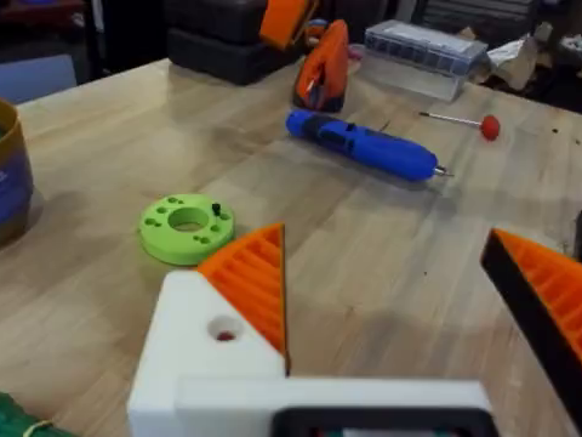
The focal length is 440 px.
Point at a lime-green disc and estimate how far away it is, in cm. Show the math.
Position in the image: (186, 222)
Endpoints: (140, 230), (233, 230)
Size in the image = 233 - 140 = 93 px
True size: about 8.4 cm
Distance from the camera = focal length * true size / size in the image = 440 * 8.4 / 93 = 39.7 cm
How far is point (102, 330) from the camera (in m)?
0.333
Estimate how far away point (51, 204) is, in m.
0.445
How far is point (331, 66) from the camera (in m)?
0.654
